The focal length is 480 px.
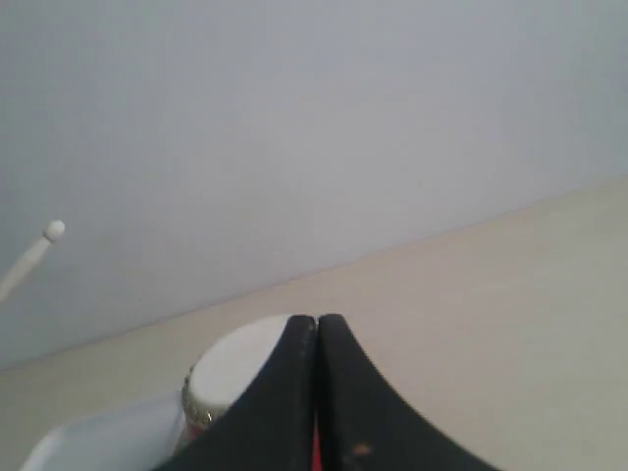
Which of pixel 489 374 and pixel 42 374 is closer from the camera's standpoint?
pixel 489 374

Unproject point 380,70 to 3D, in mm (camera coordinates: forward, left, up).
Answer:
(606, -85, 182)

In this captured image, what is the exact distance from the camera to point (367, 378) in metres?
0.086

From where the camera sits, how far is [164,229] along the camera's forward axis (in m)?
0.695

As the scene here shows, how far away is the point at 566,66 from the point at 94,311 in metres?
0.742

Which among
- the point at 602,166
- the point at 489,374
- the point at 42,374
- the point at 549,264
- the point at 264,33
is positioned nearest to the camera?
the point at 489,374

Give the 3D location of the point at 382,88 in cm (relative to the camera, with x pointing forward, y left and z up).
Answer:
(61.4, -8.8, 16.1)

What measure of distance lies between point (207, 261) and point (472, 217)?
15.24 inches

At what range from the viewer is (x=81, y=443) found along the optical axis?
1.730 ft

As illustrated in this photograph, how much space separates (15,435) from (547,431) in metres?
0.594

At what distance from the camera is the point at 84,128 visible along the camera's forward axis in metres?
0.637

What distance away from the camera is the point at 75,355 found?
2.438 feet

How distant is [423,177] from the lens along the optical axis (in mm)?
661

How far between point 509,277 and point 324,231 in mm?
258

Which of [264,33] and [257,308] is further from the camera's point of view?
[257,308]

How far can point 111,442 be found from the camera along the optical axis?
512 millimetres

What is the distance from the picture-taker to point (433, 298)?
21.61 inches

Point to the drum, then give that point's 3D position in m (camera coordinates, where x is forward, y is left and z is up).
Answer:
[231, 378], at (0.348, 0.058, -0.116)
